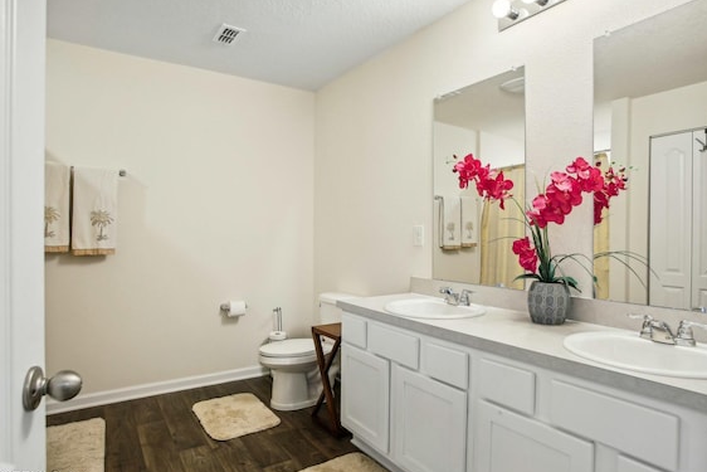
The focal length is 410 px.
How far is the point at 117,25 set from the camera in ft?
8.25

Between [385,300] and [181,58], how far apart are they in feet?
7.46

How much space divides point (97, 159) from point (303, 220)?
1.63 metres

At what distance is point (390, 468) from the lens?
6.63 feet

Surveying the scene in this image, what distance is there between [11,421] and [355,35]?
103 inches

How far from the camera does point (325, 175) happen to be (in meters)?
3.57

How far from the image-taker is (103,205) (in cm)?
276

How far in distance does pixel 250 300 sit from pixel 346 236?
968 mm

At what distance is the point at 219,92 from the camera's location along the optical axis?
10.7 feet

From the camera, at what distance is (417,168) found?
102 inches

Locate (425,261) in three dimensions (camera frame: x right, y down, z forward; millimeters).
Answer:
(440, 153, 2526)

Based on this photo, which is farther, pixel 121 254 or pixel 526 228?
pixel 121 254

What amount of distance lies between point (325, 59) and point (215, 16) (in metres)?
0.84

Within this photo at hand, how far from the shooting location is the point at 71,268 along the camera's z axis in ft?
9.07

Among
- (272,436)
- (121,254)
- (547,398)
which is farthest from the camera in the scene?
(121,254)

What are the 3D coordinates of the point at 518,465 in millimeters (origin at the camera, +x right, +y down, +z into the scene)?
(542, 751, 1365)

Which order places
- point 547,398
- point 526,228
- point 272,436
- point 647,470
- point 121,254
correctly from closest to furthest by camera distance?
point 647,470, point 547,398, point 526,228, point 272,436, point 121,254

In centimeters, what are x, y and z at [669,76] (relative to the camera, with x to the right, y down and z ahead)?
(116, -59, 152)

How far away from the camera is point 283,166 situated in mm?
3588

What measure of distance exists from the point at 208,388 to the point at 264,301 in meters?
0.78

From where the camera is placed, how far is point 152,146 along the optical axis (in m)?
3.03

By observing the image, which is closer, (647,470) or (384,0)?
(647,470)

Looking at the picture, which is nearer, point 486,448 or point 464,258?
point 486,448
